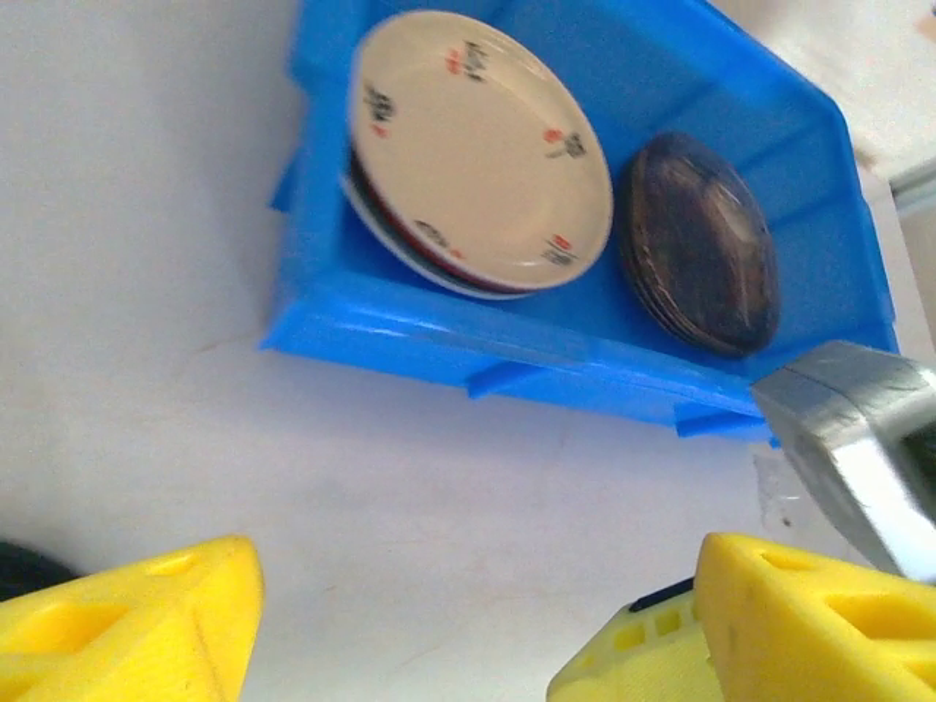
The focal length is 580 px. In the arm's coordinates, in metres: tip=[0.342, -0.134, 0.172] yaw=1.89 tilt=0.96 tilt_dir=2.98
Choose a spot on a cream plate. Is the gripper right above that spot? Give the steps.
Cream plate: pixel (483, 146)
Spot straight below the gripper: (255, 567)
Gap right in the picture ≈ 0.084 m
Gap up in the picture ≈ 0.205 m
Picture right, in the arm's axes = (cos(yaw), sin(yaw)) = (cos(1.89), sin(1.89)) = (-0.314, 0.949)
Picture up, in the arm's axes = (-sin(yaw), cos(yaw)) = (-0.949, -0.314)
Move = gap right * picture right + gap up * picture up = 0.084 * (-0.314, 0.949) + 0.205 * (-0.949, -0.314) = (-0.221, 0.015) m
Target = tip + move = (0.342, -0.134) + (-0.221, 0.015) = (0.121, -0.119) m
Length of the move = sqrt((-0.221)^2 + 0.015^2) = 0.222 m
Lined up (within 0.02 m)? 0.222 >= 0.02, so no
